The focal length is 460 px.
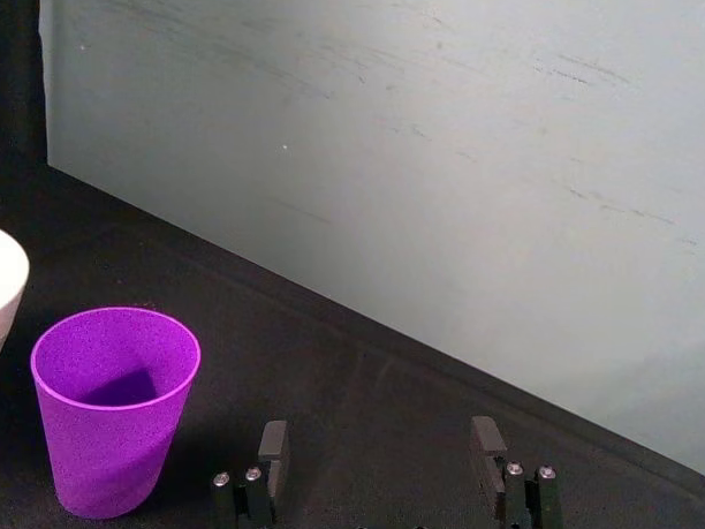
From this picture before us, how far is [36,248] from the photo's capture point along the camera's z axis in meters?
0.367

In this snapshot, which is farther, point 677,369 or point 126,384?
point 677,369

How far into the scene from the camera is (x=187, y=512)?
230 millimetres

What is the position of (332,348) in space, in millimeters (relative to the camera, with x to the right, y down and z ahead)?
(-17, 70, 377)

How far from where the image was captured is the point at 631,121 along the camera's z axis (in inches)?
22.00

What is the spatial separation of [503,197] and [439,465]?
43.0 cm

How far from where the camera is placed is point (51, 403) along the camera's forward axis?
164 millimetres

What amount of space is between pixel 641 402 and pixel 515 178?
0.391 meters

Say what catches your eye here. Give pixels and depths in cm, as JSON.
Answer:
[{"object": "cup", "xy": [112, 410], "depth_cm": 16.3}]

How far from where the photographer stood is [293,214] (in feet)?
2.452

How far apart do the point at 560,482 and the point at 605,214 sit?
39.8 cm

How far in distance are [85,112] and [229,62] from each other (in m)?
0.316

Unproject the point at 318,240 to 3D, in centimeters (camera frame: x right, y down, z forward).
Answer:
(-5.6, -4.0, 74.9)

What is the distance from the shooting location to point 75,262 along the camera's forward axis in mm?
369

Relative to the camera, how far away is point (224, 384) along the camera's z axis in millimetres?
309

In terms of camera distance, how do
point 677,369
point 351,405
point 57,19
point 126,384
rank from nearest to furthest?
point 126,384
point 351,405
point 677,369
point 57,19

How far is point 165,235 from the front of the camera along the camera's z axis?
17.17 inches

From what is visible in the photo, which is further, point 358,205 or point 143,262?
point 358,205
